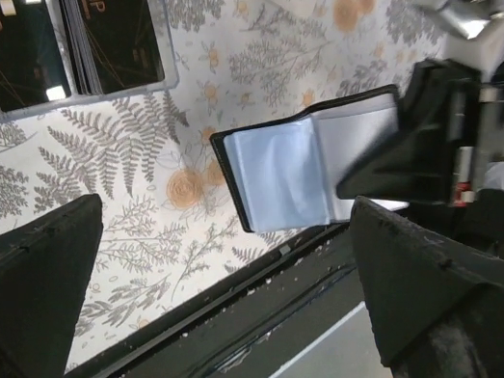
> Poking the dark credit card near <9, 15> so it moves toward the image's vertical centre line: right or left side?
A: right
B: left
B
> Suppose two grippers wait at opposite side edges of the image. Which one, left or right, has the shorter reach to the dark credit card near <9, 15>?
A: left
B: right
A
